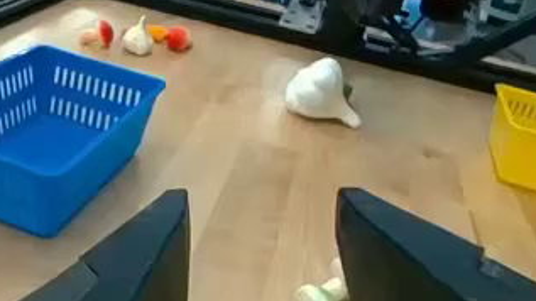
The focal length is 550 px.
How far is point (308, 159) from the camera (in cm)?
46.0
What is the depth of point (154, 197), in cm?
37.9
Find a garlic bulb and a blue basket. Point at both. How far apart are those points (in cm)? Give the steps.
Garlic bulb: pixel (317, 102), depth ≈ 51.2 cm
Blue basket: pixel (24, 136), depth ≈ 41.4 cm
Gap in the image plane ≈ 24.1 cm
Depth gap = 51.2 - 41.4 = 9.8 cm
Total distance = sqrt(gap in the image plane^2 + depth gap^2) = sqrt(24.1^2 + 9.8^2) = 26.0 cm
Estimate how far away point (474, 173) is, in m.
0.49
